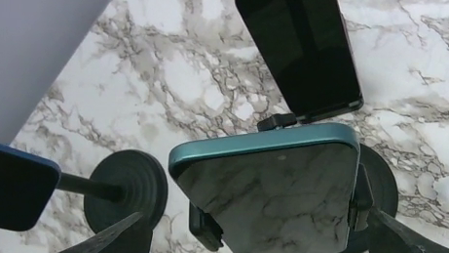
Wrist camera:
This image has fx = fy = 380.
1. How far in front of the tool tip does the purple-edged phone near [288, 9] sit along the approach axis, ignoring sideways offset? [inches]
Still 7.6 inches.
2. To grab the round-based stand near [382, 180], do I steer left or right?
It's right for the round-based stand near [382, 180].
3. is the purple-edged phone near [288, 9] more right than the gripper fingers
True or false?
True
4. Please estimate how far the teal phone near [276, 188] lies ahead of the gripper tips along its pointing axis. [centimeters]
Close to 1.8 centimeters.
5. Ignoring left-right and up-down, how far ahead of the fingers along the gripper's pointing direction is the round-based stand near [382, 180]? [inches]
5.4 inches.
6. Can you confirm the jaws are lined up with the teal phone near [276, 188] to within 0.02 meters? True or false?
True
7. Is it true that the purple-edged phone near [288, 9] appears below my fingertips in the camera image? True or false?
False.
